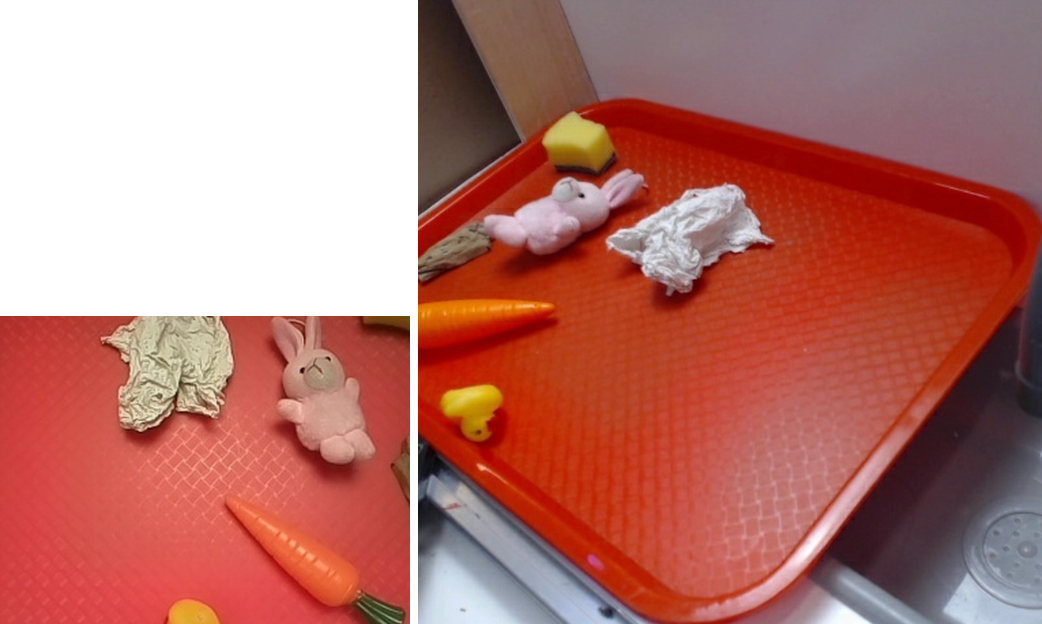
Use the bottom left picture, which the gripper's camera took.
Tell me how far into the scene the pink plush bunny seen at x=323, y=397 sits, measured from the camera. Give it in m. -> 0.280 meters
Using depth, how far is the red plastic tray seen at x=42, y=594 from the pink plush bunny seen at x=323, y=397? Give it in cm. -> 21.3 centimeters
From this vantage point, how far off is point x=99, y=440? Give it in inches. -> 11.7 inches
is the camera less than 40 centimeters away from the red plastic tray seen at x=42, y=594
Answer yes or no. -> Yes
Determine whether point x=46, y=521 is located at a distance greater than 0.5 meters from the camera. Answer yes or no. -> No
